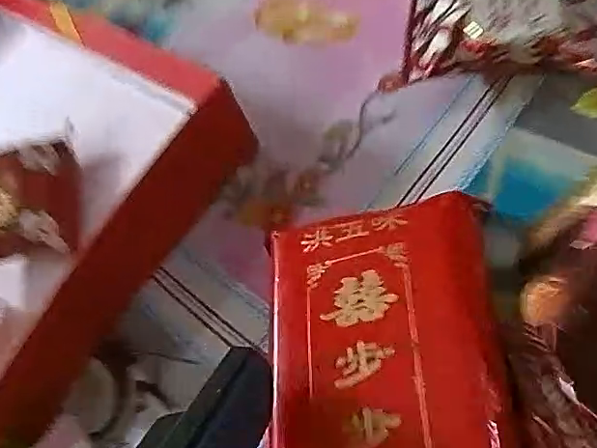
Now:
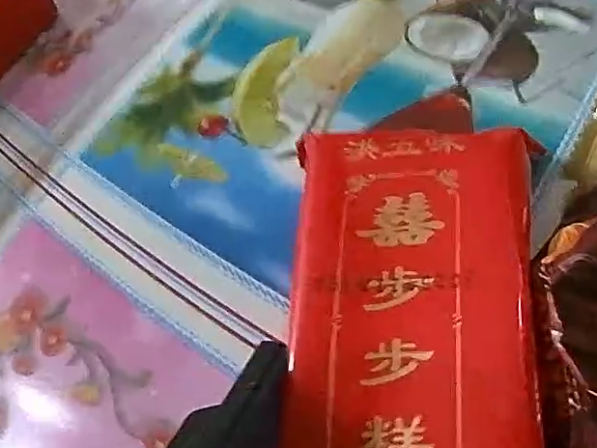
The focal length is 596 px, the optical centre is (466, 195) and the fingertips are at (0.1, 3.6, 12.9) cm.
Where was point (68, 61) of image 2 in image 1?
[288, 213]
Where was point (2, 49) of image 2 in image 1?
[196, 192]
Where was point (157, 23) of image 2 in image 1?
[407, 172]
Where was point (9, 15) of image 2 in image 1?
[203, 149]
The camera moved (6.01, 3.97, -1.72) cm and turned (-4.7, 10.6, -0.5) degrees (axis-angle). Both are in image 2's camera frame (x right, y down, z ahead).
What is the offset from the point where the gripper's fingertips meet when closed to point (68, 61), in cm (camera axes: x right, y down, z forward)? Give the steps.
In image 1: (288, 213)
Lens distortion: too large to triangulate
Depth by eye ≈ 17.3 cm
Right of the camera ≈ -14.2 cm
Down from the camera ≈ -4.8 cm
From the fingertips = (right, down, depth) − fingertips = (-14.2, -4.8, 17.3) − (0.1, 3.6, 12.9) = (-14.3, -8.4, 4.4) cm
Between the fingers? no
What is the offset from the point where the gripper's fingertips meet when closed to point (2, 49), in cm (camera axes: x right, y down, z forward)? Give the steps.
In image 1: (196, 192)
Lens distortion: too large to triangulate
Depth by eye ≈ 16.5 cm
Right of the camera ≈ -17.1 cm
Down from the camera ≈ -5.4 cm
From the fingertips = (right, down, depth) − fingertips = (-17.1, -5.4, 16.5) − (0.1, 3.6, 12.9) = (-17.2, -9.0, 3.6) cm
Between the fingers? no
